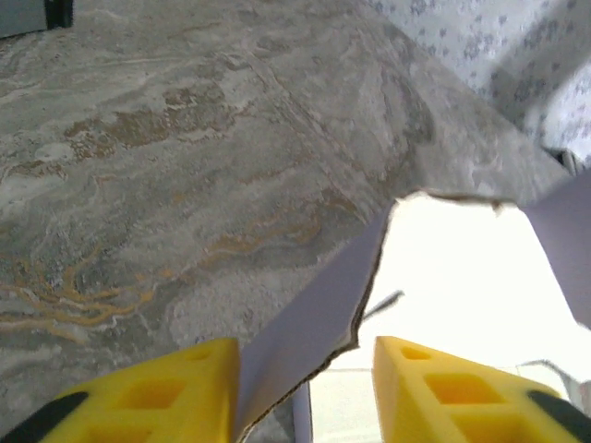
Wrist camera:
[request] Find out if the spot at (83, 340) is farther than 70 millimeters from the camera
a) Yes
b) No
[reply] a) Yes
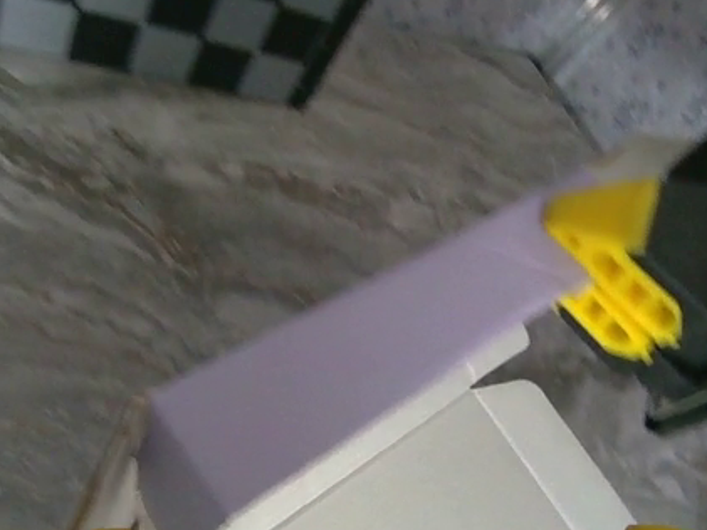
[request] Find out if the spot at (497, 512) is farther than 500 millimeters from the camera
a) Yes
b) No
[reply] b) No
